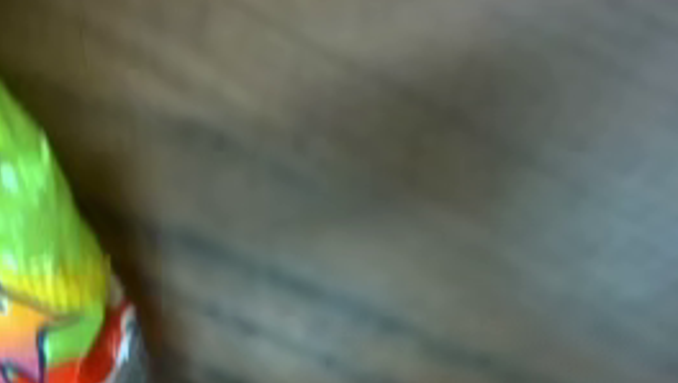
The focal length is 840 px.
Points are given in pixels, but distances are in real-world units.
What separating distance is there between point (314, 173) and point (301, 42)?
0.074 feet

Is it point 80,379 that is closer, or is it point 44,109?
point 80,379

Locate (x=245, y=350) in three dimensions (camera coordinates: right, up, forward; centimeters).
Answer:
(-1.6, -2.8, 14.5)

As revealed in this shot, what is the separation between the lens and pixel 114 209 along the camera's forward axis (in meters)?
0.149

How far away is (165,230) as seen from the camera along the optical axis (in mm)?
148

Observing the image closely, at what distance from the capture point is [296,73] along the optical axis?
147mm

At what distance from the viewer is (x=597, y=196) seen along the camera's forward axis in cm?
14.1

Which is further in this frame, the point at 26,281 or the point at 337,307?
the point at 337,307

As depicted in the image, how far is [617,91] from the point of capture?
14.2cm

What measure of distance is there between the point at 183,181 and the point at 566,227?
0.063 metres

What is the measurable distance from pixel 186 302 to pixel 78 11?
5.8cm

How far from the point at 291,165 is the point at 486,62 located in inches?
1.37

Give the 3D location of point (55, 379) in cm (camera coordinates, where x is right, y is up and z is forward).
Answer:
(-4.3, -2.9, 12.2)

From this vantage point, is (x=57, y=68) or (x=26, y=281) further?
(x=57, y=68)

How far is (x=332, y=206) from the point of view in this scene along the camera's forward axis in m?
0.145

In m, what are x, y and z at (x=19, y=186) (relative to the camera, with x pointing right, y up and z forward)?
(-0.046, 0.001, 0.116)

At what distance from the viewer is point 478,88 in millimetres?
144

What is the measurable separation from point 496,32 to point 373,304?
4.8 cm

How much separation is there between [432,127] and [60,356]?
7.1 centimetres

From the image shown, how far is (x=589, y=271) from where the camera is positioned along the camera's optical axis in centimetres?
14.0

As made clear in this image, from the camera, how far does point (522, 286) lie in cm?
14.1
